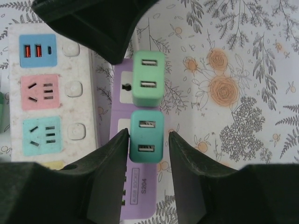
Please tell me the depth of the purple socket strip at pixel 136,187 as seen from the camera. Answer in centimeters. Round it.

18 centimeters

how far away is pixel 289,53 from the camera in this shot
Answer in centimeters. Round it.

26 centimeters

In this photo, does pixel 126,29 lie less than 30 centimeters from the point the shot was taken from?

yes

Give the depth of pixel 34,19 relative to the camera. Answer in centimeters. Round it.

21 centimeters

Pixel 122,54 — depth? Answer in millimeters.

169 millimeters

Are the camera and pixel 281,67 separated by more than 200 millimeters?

yes

